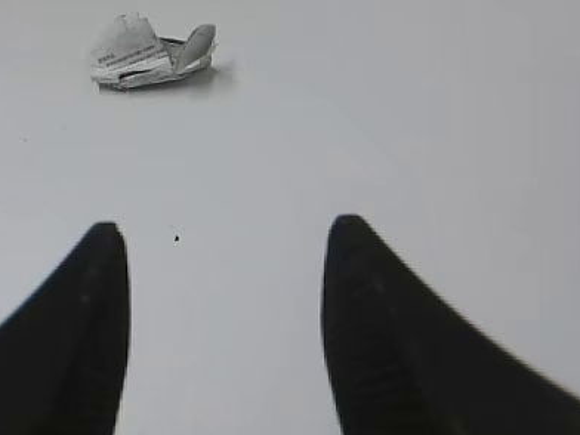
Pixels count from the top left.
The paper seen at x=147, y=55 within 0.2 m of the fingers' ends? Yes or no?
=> no
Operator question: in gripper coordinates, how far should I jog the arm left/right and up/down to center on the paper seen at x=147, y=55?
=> 0.041 m to the left, 0.062 m down
